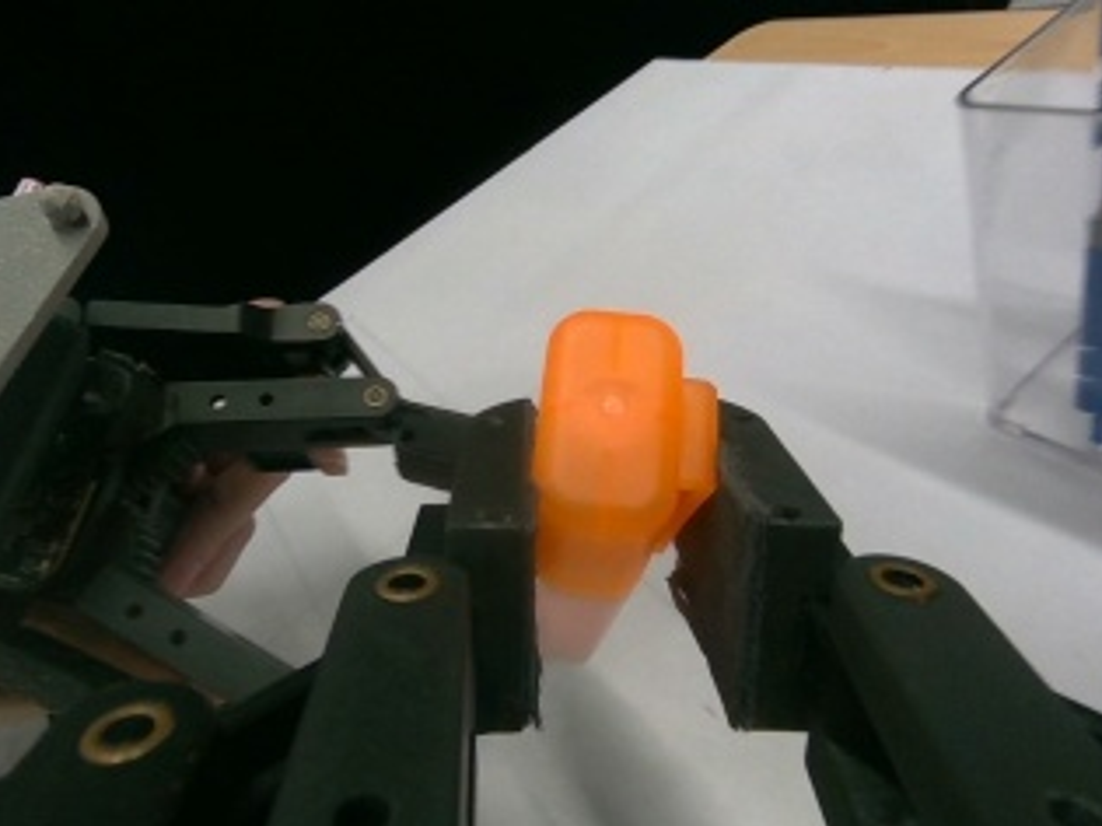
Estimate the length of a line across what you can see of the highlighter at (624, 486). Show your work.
Actual size ≈ 2.1 cm
Edges: (533, 486), (715, 486)
Size in pixels = 715 − 533 = 182 px
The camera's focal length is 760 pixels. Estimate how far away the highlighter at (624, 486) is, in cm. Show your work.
Depth = focal length × actual size / size in pixels = 760 × 2.1 / 182 = 8.8 cm
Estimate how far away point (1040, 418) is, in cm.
20.6
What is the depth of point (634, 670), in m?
0.214
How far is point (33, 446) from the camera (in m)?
0.149
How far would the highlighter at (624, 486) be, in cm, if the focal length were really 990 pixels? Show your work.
Depth = focal length × actual size / size in pixels = 990 × 2.1 / 182 = 11.4 cm
